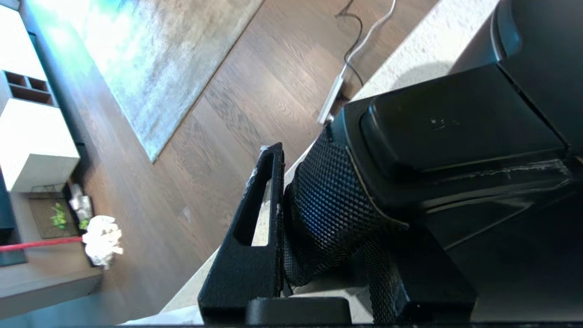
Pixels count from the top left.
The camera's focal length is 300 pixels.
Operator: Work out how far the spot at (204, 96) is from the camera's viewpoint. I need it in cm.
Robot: 169.3 cm.
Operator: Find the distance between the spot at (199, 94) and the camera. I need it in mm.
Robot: 1713 mm.
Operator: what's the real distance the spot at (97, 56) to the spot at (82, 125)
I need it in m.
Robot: 0.577 m.
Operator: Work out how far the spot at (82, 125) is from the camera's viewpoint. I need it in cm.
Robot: 241.5 cm.
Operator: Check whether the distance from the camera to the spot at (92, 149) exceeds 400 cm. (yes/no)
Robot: No.
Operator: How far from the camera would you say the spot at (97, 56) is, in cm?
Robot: 231.6 cm.
